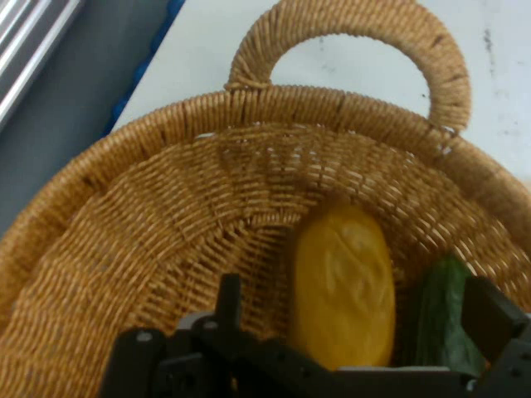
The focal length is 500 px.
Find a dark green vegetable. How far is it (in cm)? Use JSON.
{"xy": [437, 342], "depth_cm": 22.7}
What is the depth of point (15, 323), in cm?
22.4
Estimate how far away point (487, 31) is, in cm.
35.2
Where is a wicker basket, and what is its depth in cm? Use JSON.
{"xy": [126, 242], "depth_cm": 26.4}
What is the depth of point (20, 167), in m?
0.46
